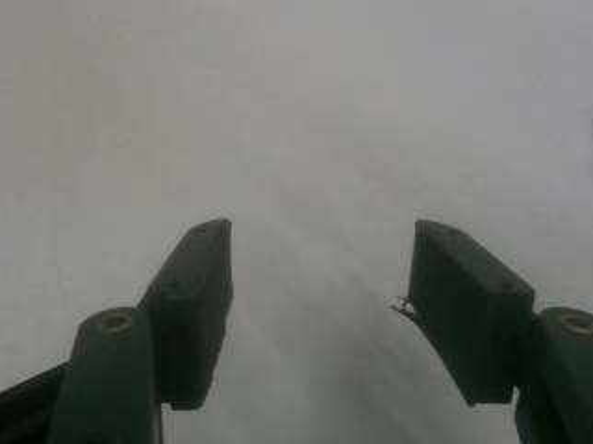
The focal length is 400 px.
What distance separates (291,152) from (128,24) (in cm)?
9.4

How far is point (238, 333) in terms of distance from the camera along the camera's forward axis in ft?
0.337

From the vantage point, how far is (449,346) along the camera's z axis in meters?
0.074

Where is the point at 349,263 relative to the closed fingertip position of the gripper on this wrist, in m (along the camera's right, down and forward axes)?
(0.008, 0.005, -0.001)

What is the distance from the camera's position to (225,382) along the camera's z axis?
9.7 cm

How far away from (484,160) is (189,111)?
0.322 ft

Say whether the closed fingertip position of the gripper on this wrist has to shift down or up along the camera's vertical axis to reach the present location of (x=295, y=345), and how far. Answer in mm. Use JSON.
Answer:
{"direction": "down", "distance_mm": 25}

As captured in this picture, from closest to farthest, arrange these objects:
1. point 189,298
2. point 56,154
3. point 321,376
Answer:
point 189,298
point 321,376
point 56,154

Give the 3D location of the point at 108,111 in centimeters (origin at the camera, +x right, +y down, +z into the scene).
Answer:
(-6.6, -3.9, 13.9)

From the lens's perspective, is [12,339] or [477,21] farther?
[477,21]

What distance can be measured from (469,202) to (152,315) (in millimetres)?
96

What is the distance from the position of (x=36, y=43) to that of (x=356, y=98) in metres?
0.129

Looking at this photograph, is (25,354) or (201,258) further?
(25,354)

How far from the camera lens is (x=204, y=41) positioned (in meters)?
0.155

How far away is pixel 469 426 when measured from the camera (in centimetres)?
9.3

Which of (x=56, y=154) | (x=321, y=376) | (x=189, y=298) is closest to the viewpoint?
(x=189, y=298)

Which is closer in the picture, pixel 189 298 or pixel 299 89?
pixel 189 298

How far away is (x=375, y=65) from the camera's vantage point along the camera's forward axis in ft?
0.485

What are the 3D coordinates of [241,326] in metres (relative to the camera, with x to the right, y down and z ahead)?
(-0.014, 0.027, 0.104)

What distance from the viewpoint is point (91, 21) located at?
0.533ft

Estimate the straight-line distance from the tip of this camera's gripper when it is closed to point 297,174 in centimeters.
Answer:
2.5

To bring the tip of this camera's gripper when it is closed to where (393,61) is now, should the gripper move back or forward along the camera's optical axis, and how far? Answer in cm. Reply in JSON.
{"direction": "forward", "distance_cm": 3.6}

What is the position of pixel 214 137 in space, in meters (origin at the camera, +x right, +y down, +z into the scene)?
(-0.027, -0.028, 0.133)

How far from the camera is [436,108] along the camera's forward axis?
0.452 feet

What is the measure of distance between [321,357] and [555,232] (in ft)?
0.248

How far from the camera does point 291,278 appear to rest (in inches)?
4.31
